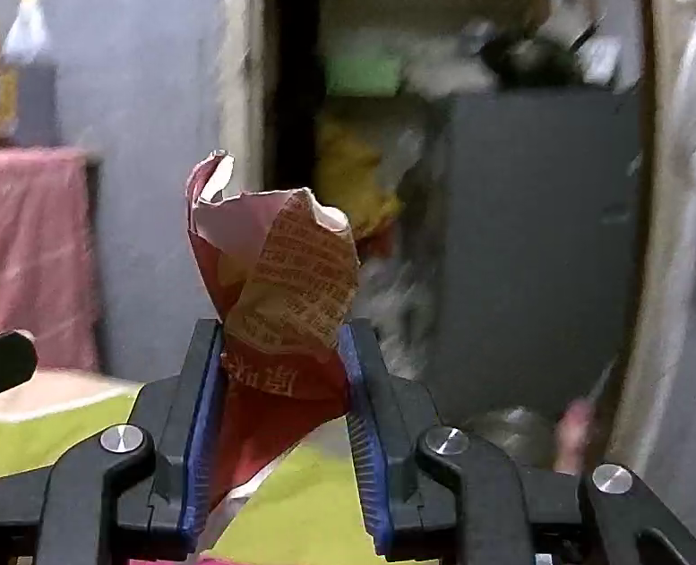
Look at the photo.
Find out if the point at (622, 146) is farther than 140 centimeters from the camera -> No
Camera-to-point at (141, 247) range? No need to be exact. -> 85 centimeters
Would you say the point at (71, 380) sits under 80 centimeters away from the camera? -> Yes
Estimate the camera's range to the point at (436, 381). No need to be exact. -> 125 centimeters
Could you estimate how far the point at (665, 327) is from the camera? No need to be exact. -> 80 centimeters
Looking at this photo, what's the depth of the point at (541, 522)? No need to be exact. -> 7 centimeters
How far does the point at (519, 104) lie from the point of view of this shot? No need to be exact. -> 107 centimeters
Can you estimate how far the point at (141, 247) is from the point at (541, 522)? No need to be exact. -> 86 centimeters
